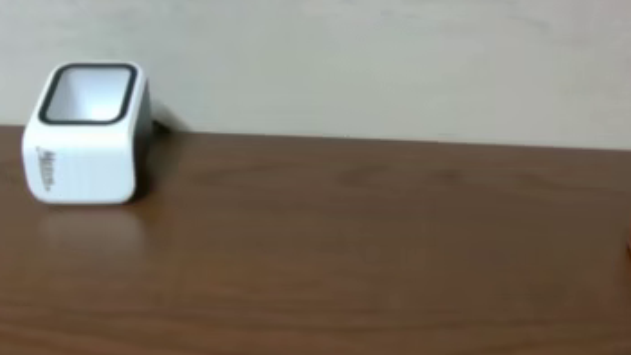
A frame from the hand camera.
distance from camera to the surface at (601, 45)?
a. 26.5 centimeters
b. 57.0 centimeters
b
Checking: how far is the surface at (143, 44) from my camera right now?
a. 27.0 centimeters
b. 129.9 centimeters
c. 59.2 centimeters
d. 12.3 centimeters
c
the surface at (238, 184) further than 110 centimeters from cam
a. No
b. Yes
a
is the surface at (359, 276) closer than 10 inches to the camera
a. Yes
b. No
b
